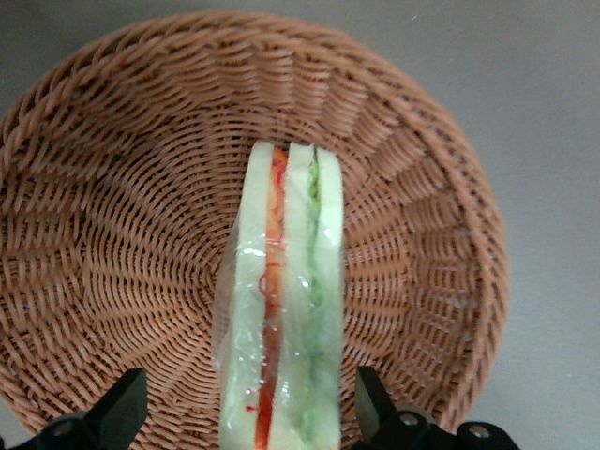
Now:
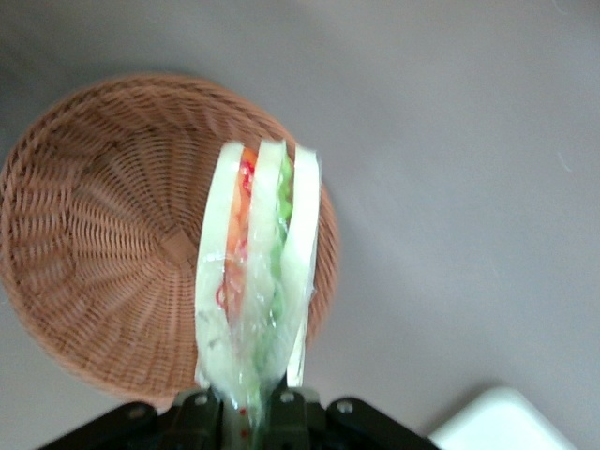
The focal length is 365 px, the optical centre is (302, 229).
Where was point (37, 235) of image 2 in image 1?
[34, 245]
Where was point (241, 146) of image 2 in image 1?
moved
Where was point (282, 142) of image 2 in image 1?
moved
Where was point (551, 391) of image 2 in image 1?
out of view
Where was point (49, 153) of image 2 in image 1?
[69, 121]
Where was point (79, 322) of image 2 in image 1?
[79, 376]
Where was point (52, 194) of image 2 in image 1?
[64, 185]
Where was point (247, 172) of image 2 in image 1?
moved
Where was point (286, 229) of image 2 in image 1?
moved
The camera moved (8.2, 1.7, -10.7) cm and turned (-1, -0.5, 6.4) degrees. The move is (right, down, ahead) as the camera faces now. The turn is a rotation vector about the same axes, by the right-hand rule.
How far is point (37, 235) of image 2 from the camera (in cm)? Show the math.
In image 1: (34, 245)
Lens distortion: small
Without the rotation = (34, 245) rotated by (1, 0.5, -6.4) degrees = (42, 268)
Shift in y = 268 - 235 = 33 px
Pixels from centre = 268 - 229 = 39 px
Depth = (focal length * move down - pixels from centre * move ahead) / shift = (365 * 1.7 - 39 * (-10.7)) / 33 = (620.5 - (-417.3)) / 33 = 1037.8 / 33 = 31.4 cm
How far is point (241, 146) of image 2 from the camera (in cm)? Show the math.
In image 1: it moved, so can't triangulate
Depth by eye ~ 15.6 cm
